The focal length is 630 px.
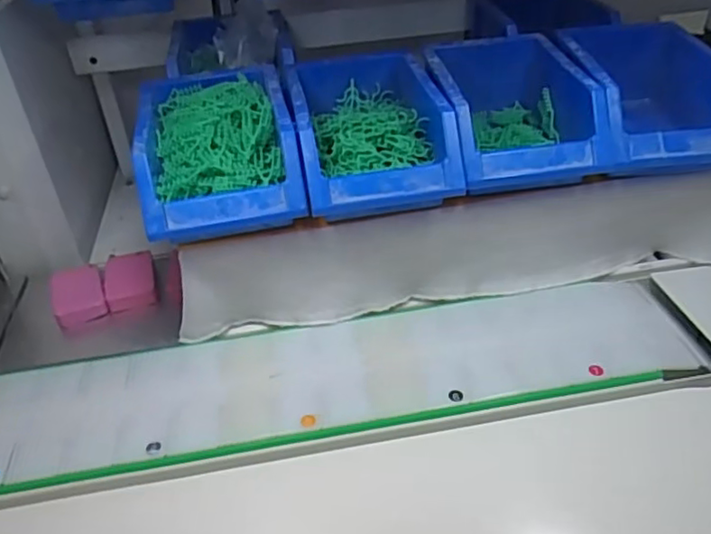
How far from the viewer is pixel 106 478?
0.448 m

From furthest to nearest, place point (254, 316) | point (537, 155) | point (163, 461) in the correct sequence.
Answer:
point (254, 316) → point (537, 155) → point (163, 461)

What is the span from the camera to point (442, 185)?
1.613ft

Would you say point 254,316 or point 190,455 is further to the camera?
point 254,316

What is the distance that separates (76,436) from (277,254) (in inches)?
8.15

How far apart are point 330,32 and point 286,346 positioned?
1.380ft

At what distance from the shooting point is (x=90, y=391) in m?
0.507

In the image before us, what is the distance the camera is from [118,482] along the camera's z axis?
448 millimetres

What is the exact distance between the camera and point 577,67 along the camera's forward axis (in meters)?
0.546

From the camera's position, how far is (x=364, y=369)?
0.513 m

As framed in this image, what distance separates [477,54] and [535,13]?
0.618 ft

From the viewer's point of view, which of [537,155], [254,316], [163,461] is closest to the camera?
[163,461]

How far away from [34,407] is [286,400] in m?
0.200

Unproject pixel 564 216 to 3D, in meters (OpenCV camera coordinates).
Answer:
(0.186, -0.045, 0.558)

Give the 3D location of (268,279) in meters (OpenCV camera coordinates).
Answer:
(-0.075, 0.010, 0.540)

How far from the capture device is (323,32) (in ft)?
2.497

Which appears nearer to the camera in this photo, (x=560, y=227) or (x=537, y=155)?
(x=537, y=155)

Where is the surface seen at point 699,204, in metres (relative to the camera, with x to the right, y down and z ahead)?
(0.316, -0.057, 0.574)

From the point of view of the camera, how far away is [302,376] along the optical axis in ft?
1.676

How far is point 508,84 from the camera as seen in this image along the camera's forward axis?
2.068 feet

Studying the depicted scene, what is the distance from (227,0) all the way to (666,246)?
1.774ft

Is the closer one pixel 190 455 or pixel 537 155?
pixel 190 455

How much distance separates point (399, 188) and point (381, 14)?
36.7 centimetres
